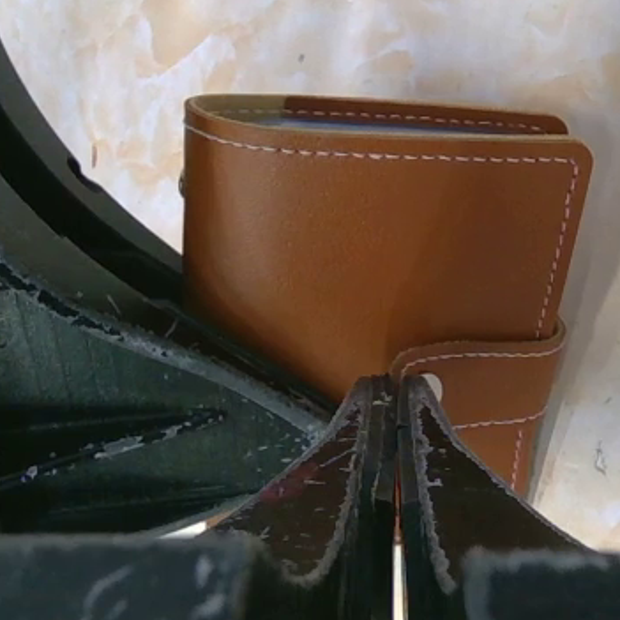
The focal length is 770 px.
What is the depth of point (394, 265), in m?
0.142
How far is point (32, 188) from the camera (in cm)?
14.3
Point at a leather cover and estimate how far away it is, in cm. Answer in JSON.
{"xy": [385, 212], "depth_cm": 13.7}
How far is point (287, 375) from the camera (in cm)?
14.9
